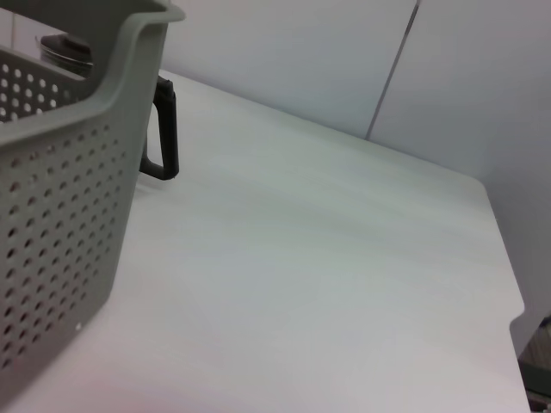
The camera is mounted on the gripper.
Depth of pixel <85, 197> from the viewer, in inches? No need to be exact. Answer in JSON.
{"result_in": 10}
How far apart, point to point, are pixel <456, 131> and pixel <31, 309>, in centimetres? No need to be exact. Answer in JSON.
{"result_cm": 73}
